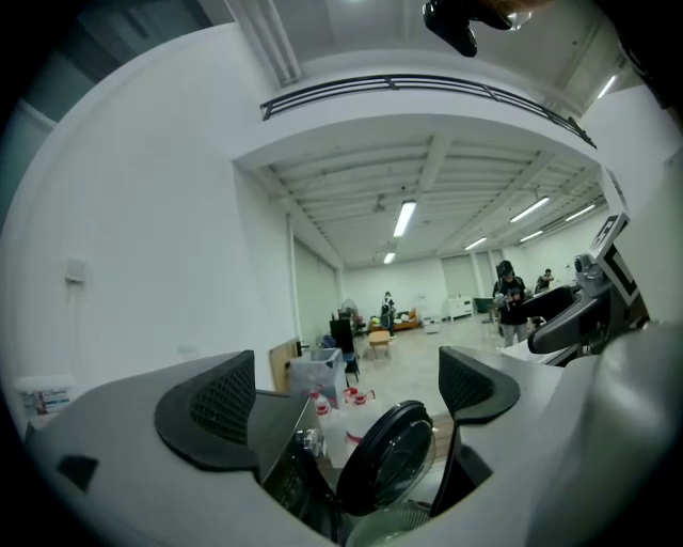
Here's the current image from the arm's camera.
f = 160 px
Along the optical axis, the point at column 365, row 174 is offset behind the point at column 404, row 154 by 33 cm.
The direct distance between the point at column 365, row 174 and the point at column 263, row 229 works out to 146 cm.
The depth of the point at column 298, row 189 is 206 cm.
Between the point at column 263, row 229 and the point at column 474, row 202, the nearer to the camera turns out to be the point at column 263, row 229.
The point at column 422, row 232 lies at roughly 401 cm from the camera.
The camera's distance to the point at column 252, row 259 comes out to 136 cm.
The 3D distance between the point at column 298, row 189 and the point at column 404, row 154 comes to 146 cm.
